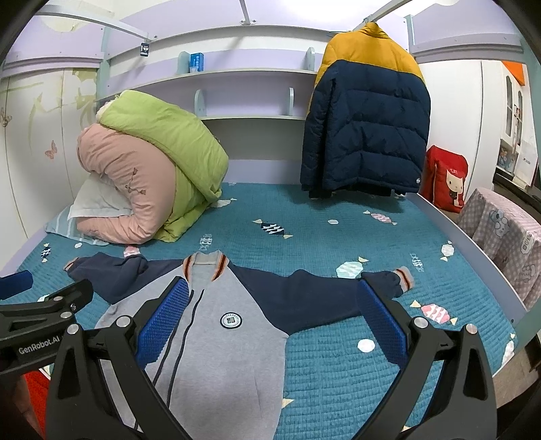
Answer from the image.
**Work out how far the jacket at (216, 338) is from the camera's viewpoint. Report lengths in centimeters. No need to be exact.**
Approximately 37 cm.

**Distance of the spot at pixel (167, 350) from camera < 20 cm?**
no

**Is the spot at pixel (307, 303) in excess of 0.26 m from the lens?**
yes

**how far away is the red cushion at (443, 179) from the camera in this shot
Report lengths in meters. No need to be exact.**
It's roughly 0.95 m from the lens.

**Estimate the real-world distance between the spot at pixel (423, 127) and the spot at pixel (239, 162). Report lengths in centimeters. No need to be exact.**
Best guess: 93 cm.

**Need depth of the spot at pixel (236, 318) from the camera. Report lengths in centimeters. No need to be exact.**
I'd say 43 cm.

